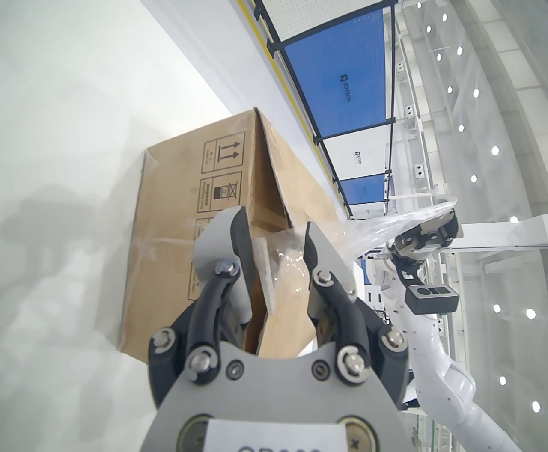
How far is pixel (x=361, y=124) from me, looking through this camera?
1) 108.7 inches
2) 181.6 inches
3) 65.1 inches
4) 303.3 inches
1) 108.7 inches
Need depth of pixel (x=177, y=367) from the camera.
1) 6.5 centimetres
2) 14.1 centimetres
1) 6.5 centimetres
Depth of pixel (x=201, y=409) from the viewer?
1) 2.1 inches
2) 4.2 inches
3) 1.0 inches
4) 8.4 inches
1) 2.1 inches
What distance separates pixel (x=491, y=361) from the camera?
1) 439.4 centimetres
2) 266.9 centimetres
1) 439.4 centimetres
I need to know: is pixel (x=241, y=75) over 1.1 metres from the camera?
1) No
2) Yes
2) Yes
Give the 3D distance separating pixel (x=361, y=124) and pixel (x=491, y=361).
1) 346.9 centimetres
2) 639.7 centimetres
2) 639.7 centimetres
